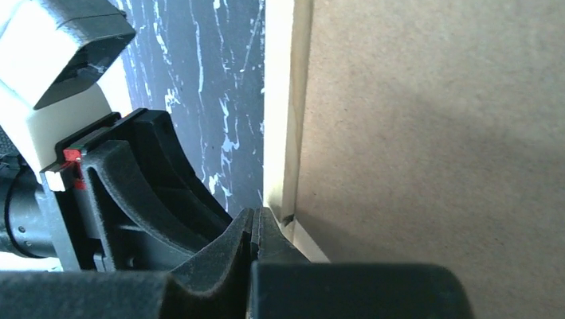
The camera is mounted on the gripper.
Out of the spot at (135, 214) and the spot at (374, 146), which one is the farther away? spot at (135, 214)
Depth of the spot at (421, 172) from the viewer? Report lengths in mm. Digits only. 90
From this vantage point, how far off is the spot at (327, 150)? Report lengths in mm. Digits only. 120
